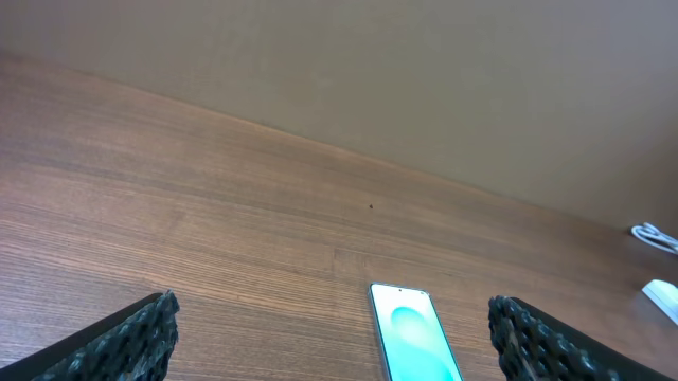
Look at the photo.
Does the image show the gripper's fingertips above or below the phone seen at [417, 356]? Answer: Above.
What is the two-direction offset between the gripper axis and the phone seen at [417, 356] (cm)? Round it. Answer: Right by 7 centimetres, down by 18 centimetres.
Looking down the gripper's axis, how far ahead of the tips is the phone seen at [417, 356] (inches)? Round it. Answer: 5 inches.
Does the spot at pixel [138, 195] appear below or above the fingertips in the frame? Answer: Above.
